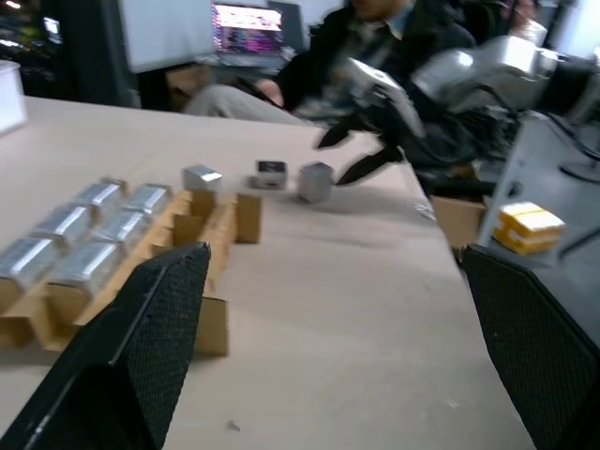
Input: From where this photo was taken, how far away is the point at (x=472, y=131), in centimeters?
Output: About 85.2cm.
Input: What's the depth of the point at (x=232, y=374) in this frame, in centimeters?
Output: About 23.5cm.
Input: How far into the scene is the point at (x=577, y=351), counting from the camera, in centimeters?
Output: About 6.1cm.
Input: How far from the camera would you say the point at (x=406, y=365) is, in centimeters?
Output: About 25.3cm.
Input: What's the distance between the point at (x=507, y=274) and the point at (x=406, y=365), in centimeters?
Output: About 19.3cm.
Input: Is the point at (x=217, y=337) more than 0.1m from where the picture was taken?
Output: Yep.
